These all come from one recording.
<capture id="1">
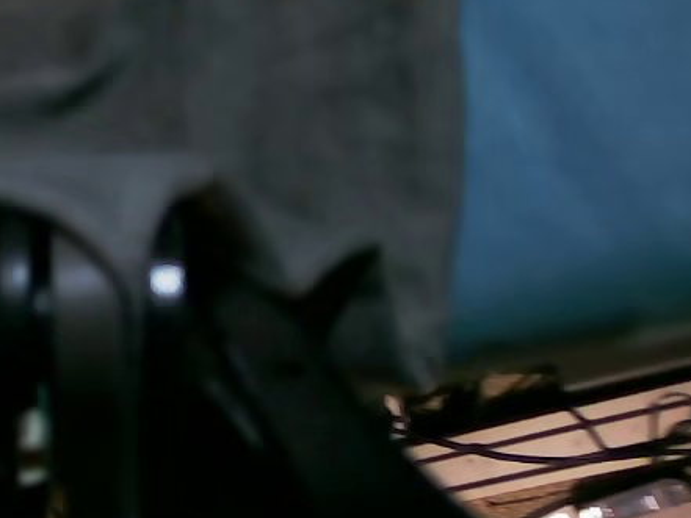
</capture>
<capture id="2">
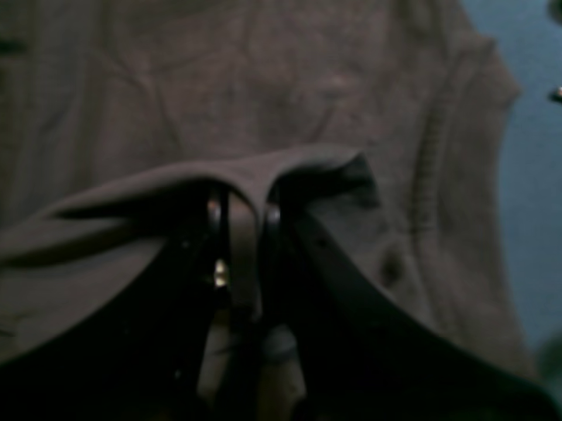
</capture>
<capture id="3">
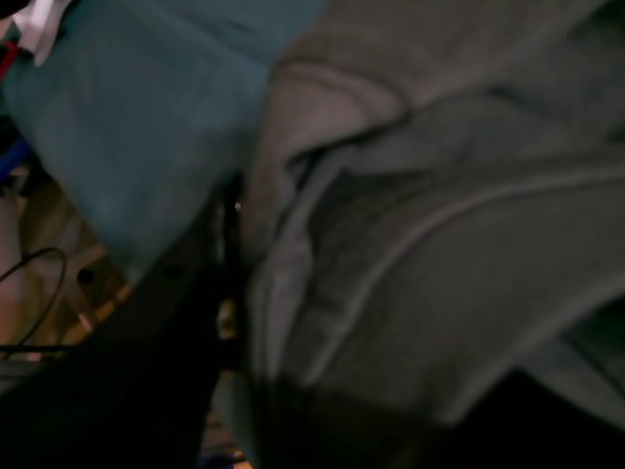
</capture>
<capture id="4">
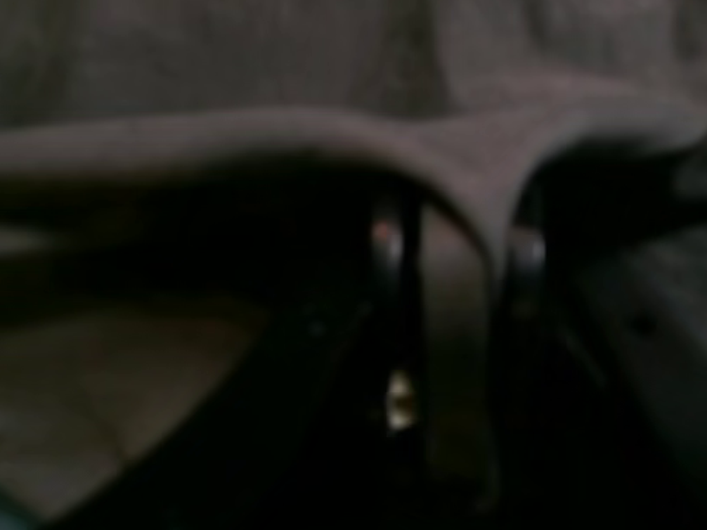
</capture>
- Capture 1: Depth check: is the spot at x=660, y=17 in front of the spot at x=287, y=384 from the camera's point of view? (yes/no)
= No.
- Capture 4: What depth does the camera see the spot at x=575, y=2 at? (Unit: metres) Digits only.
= 0.152
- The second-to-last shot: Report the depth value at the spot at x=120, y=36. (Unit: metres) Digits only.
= 0.391
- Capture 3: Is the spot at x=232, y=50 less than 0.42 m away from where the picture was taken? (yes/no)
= Yes.
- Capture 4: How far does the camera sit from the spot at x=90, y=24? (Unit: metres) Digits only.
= 0.212
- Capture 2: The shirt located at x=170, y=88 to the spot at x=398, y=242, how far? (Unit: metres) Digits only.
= 0.124
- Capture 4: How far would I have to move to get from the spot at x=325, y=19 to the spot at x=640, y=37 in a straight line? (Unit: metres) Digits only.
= 0.074
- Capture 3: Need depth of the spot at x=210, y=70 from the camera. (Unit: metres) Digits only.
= 0.320
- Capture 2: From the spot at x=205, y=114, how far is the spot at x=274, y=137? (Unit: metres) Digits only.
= 0.035
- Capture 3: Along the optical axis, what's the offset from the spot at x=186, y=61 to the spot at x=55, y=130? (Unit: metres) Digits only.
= 0.071
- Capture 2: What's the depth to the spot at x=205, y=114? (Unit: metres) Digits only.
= 0.147
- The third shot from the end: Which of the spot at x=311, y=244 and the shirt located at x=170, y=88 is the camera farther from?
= shirt located at x=170, y=88
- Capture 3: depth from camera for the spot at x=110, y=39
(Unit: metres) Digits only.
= 0.399
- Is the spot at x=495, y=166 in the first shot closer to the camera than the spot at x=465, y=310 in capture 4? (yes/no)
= No.
